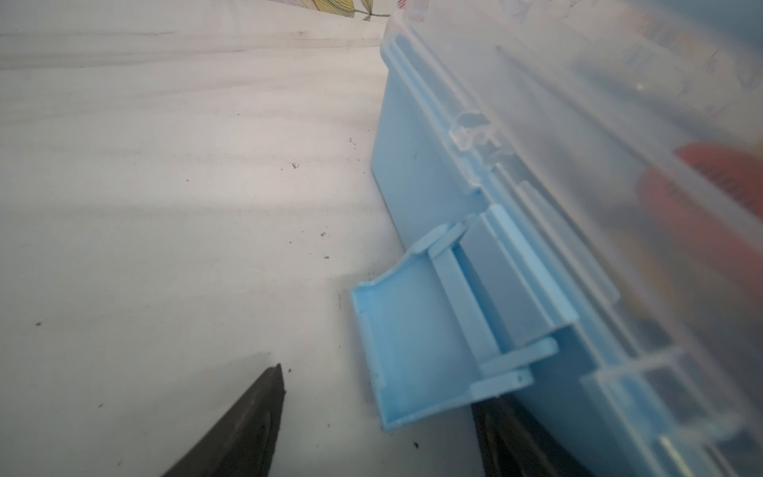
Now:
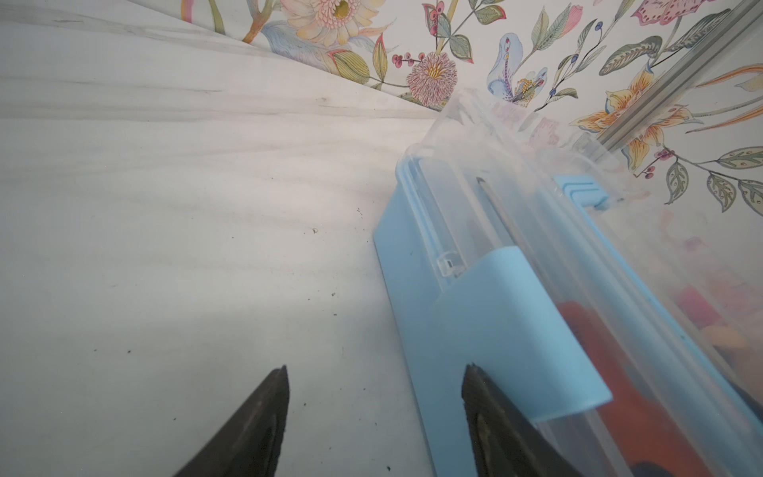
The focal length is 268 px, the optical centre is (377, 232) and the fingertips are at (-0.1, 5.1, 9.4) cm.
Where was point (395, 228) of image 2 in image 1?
[392, 130]
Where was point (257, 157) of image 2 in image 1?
[219, 94]
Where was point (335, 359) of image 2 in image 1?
[330, 311]
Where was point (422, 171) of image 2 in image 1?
[418, 35]
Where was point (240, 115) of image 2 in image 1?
[197, 54]
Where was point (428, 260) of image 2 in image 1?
[437, 139]
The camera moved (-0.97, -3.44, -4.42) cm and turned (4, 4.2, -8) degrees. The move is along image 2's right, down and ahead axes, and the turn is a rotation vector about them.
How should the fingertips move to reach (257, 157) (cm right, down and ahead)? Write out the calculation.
In image 1: (219, 94)
Lens distortion: small
With the camera's turn undone = (219, 94) rotated by (-4, -4.2, 8) degrees = (218, 90)
Disparity in y = 90 - 157 = -67 px
Pixels from centre = 90 - 232 = -142 px
Depth = (focal length × move down - pixels from centre × move ahead) / disparity = (268 × (-3.44) - (-142) × (-4.42)) / (-67) = (-921.92 - 627.64) / (-67) = -1549.56 / (-67) = 23.1 cm
Right of the camera ≈ -10.4 cm
Down from the camera ≈ -6.0 cm
From the fingertips = (right, down, depth) - fingertips = (-10.4, -6.0, 23.1) - (-0.1, 5.1, 9.4) = (-10.3, -11.1, 13.7) cm
Would closing now pinch that exact spot? no
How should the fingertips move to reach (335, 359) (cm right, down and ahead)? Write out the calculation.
In image 1: (330, 311)
Lens distortion: small
With the camera's turn undone = (330, 311) rotated by (-4, -4.2, 8) degrees = (296, 324)
Disparity in x = 296 - 335 = -39 px
Pixels from centre = 296 - 377 = -81 px
Depth = (focal length × move right - pixels from centre × move ahead) / disparity = (268 × (-0.97) - (-81) × (-4.42)) / (-39) = (-259.96 - 358.02) / (-39) = -617.98 / (-39) = 15.8 cm
Right of the camera ≈ -2.5 cm
Down from the camera ≈ 7.0 cm
From the fingertips = (right, down, depth) - fingertips = (-2.5, 7.0, 15.8) - (-0.1, 5.1, 9.4) = (-2.4, 1.9, 6.4) cm
Would closing now pinch that exact spot? no
